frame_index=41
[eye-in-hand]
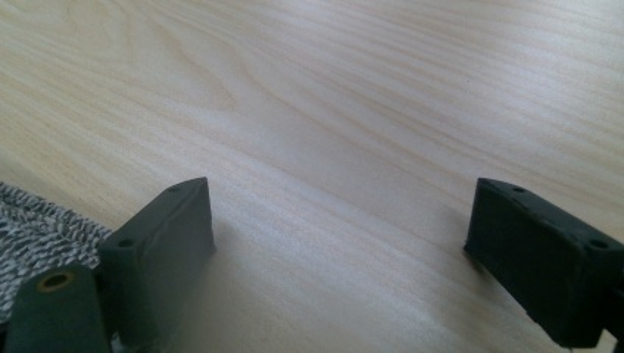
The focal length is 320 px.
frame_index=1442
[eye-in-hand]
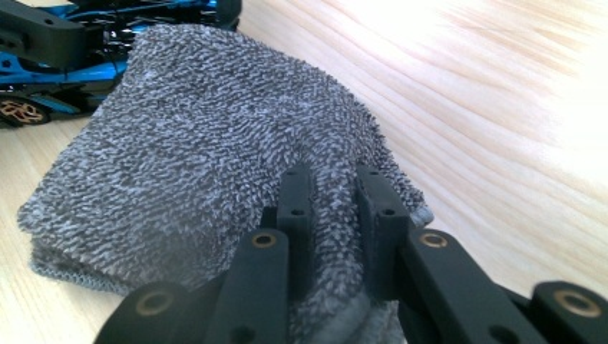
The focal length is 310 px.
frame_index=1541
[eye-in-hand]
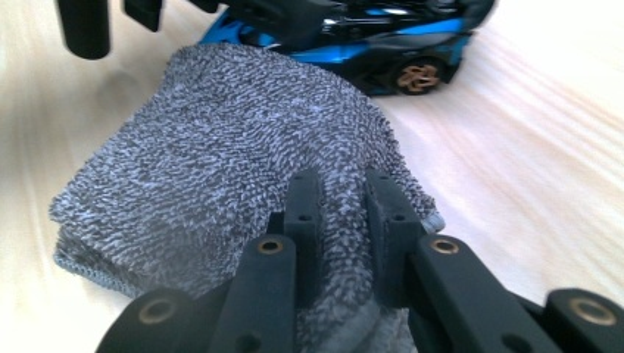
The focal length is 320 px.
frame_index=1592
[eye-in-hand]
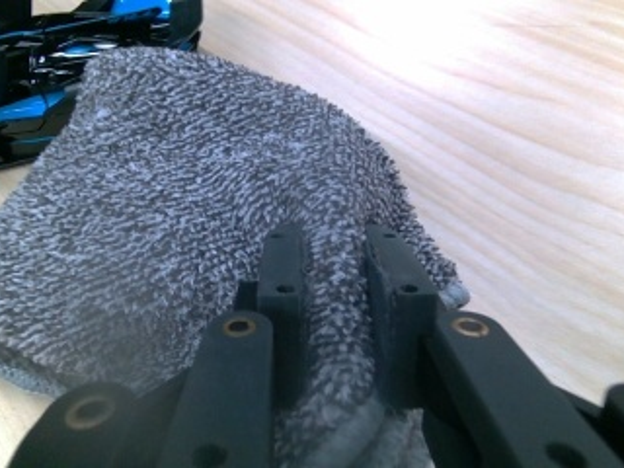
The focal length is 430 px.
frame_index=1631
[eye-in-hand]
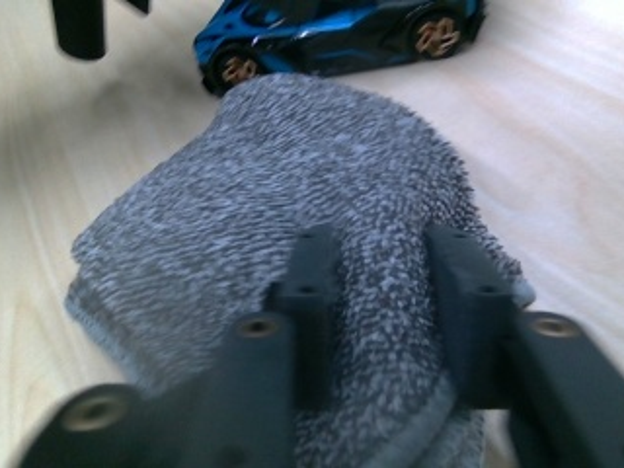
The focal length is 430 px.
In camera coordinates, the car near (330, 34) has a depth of 178 millimetres.
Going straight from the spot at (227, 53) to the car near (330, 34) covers 49 millimetres.
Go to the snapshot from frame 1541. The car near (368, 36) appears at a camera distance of 141 millimetres.
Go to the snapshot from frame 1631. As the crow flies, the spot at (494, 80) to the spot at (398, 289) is 123 millimetres.
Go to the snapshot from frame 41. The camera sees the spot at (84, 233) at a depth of 85 millimetres.
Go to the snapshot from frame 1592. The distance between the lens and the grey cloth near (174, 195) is 93 millimetres.
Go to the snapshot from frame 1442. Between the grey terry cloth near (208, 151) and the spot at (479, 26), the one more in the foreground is the grey terry cloth near (208, 151).
